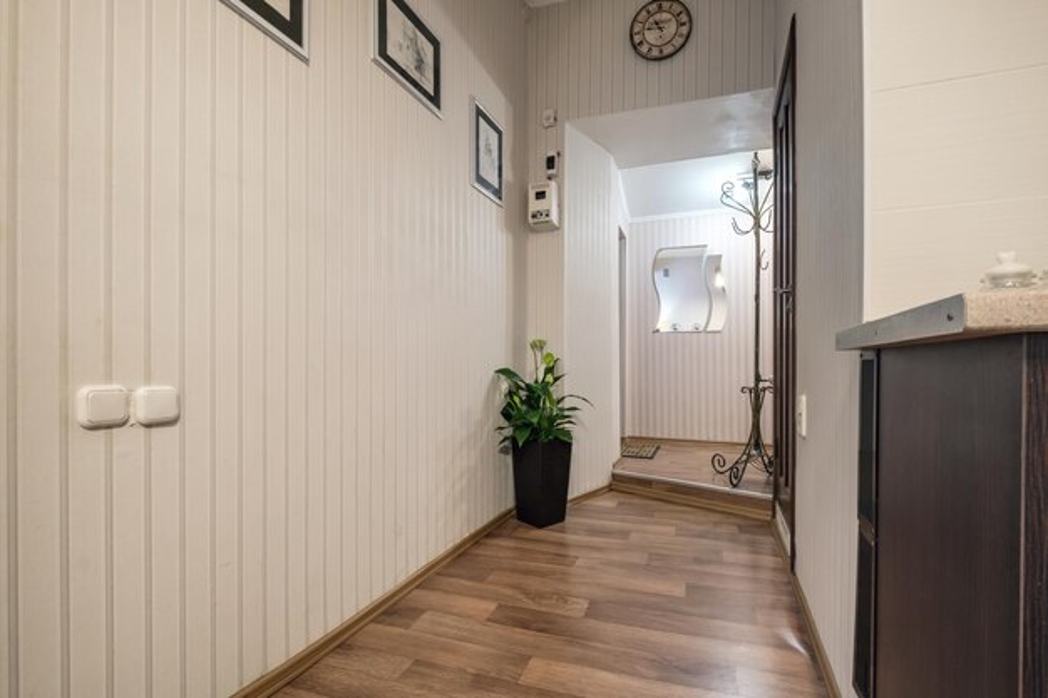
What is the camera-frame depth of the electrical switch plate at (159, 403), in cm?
106.4
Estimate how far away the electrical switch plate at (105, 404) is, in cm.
97.1
